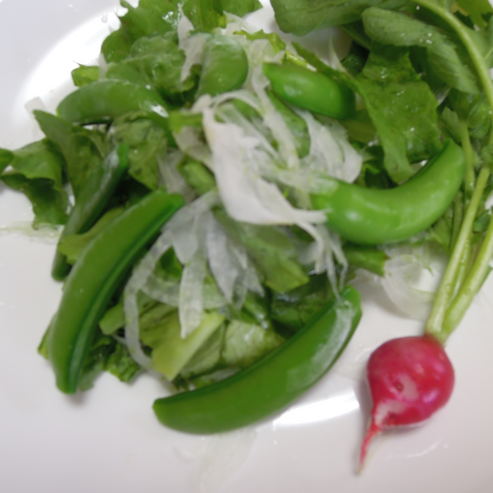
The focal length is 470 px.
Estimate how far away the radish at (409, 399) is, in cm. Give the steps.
Opposite edges: (433, 337), (359, 469)
Actual size ≈ 4.6 cm
Apparent size = sqrt((433 - 359)^2 + (469 - 337)^2) = 151 px
Depth = focal length * actual size / apparent size = 470 * 4.6 / 151 = 14.3 cm
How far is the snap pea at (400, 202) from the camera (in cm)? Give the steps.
Opposite edges: (314, 207), (463, 153)
Actual size ≈ 5.1 cm
Apparent size = sqrt((463 - 314)^2 + (207 - 153)^2) = 158 px
Depth = focal length * actual size / apparent size = 470 * 5.1 / 158 = 15.2 cm
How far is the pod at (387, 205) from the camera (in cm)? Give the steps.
Opposite edges: (314, 208), (463, 153)
Actual size ≈ 5.1 cm
Apparent size = sqrt((463 - 314)^2 + (208 - 153)^2) = 159 px
Depth = focal length * actual size / apparent size = 470 * 5.1 / 159 = 15.1 cm
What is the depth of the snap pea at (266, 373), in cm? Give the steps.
Opposite edges: (166, 426), (361, 311)
Actual size ≈ 7.0 cm
Apparent size = sqrt((361 - 166)^2 + (426 - 311)^2) = 226 px
Depth = focal length * actual size / apparent size = 470 * 7.0 / 226 = 14.6 cm
